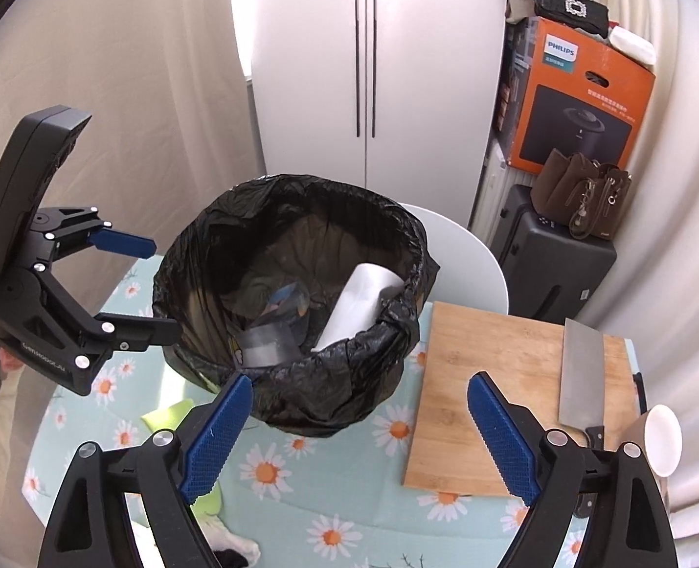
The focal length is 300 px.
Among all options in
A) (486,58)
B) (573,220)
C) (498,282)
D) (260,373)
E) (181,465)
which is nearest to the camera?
(181,465)

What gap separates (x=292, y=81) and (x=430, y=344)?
45.88 inches

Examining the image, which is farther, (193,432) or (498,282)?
(498,282)

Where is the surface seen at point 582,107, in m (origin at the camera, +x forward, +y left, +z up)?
(0.570, -0.680, 0.532)

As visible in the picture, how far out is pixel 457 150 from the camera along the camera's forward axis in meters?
1.09

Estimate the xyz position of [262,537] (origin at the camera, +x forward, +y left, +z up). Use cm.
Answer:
(22.7, 9.6, -26.9)

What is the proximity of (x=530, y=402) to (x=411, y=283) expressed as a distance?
0.25 meters

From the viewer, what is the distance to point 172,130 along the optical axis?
0.74 m

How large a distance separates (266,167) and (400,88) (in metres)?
0.74

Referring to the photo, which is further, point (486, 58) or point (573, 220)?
point (486, 58)

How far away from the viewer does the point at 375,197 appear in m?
0.30

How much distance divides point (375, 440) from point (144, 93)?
0.97 metres

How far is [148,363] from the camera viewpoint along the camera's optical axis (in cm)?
37.0

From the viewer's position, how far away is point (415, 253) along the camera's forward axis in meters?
0.24

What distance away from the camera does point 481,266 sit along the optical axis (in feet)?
1.42

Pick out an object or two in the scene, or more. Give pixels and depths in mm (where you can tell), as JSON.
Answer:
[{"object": "dark suitcase", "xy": [553, 269], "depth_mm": 771}, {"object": "cleaver", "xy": [580, 372], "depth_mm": 313}, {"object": "wooden cutting board", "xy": [506, 356], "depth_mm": 347}, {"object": "white cabinet", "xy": [367, 68], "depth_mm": 924}, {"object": "orange box", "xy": [587, 98]}]

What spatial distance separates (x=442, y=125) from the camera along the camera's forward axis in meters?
1.03

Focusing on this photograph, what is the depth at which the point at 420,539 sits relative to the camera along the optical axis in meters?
0.22
